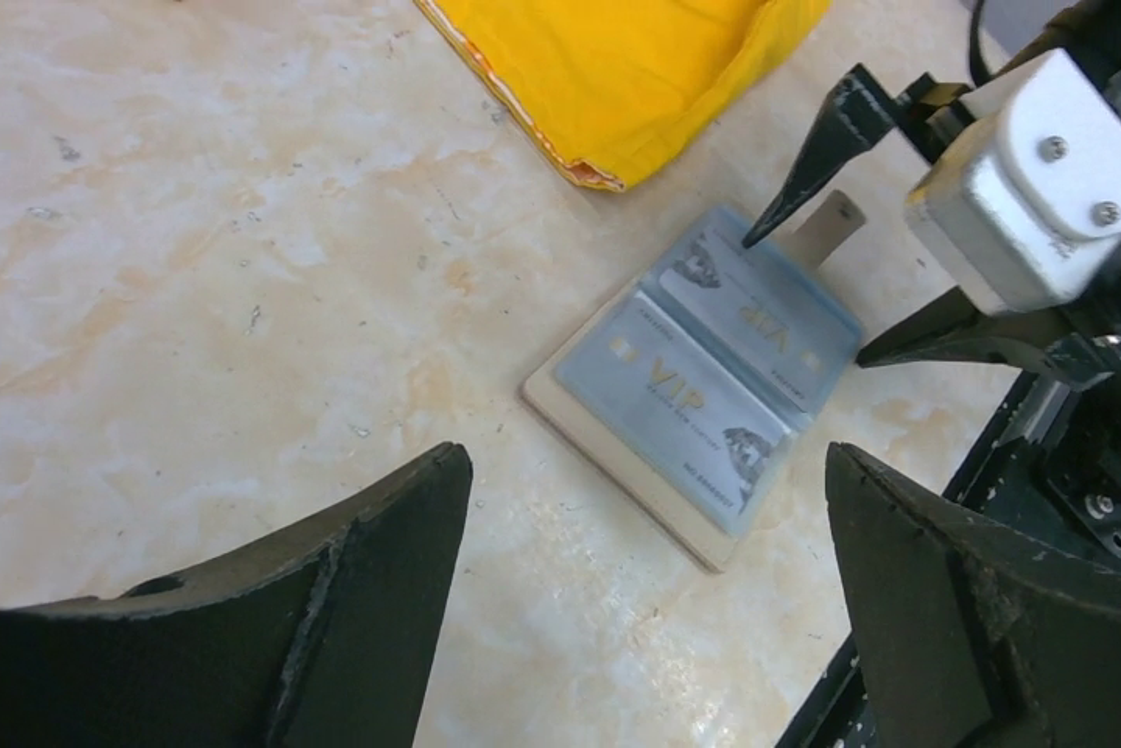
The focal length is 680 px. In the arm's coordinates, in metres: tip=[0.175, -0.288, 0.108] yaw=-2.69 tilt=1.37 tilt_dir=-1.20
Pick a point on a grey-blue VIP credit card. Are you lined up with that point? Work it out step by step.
Grey-blue VIP credit card: at (681, 412)
Going straight down, the gripper lands at: (536, 555)
Gap right in the image ≈ 0.055 m
Gap up in the image ≈ 0.063 m
Image right, in the arm's axes = (cos(yaw), sin(yaw)) = (cos(-2.69), sin(-2.69)) = (-0.900, -0.436)
Image up, in the arm's axes = (-sin(yaw), cos(yaw)) = (0.436, -0.900)
Move = gap right × image right + gap up × image up = 0.055 × (-0.900, -0.436) + 0.063 × (0.436, -0.900) = (-0.022, -0.081) m
Goal = tip + move = (0.175, -0.288) + (-0.022, -0.081) = (0.153, -0.369) m
Length of the move = √((-0.022)² + (-0.081)²) = 0.084 m
Lined up (within 0.02 m)? 0.084 ≥ 0.02, so no
